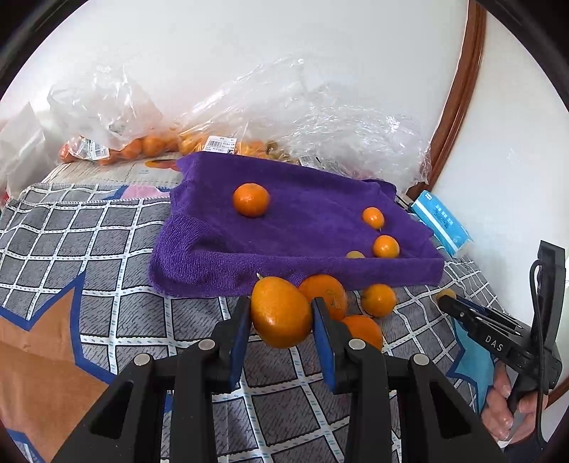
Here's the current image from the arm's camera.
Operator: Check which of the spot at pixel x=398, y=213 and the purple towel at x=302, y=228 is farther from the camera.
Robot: The spot at pixel x=398, y=213.
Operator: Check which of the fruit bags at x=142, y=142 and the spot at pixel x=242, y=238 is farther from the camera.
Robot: The fruit bags at x=142, y=142.
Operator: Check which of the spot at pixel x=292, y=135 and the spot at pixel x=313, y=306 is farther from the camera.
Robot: The spot at pixel x=292, y=135.
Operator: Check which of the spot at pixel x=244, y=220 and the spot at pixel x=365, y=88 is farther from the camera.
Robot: The spot at pixel x=365, y=88.
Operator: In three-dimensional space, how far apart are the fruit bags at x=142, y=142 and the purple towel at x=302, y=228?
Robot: Around 30.0 centimetres.
